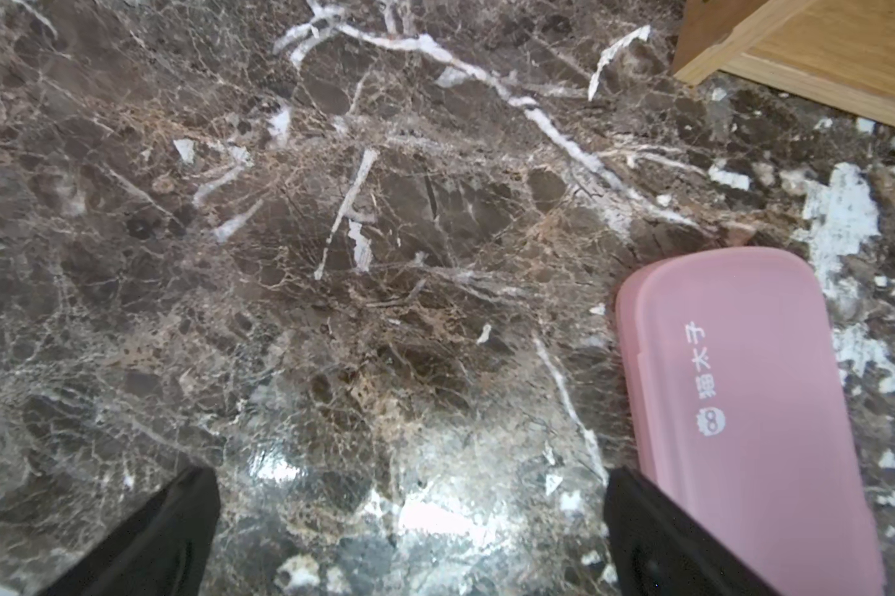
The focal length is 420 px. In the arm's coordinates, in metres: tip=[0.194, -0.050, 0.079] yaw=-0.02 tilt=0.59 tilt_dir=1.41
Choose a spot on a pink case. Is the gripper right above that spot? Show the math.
Pink case: pixel (742, 427)
Where the gripper would land: (393, 411)
Error right in the image ≈ 0.127 m
Error up in the image ≈ -0.002 m
Image right, in the arm's axes = (cos(yaw), sin(yaw)) = (cos(-0.02), sin(-0.02)) = (1.000, -0.020)
Image up, in the arm's axes = (-sin(yaw), cos(yaw)) = (0.020, 1.000)
Move = error right × image right + error up × image up = 0.127 × (1.000, -0.020) + (-0.002) × (0.020, 1.000) = (0.127, -0.005) m
New position = tip + move = (0.194, -0.050) + (0.127, -0.005) = (0.321, -0.055) m
Distance to move = √(0.127² + (-0.005)²) = 0.127 m
Lined up (within 0.02 m)? 0.127 ≥ 0.02, so no
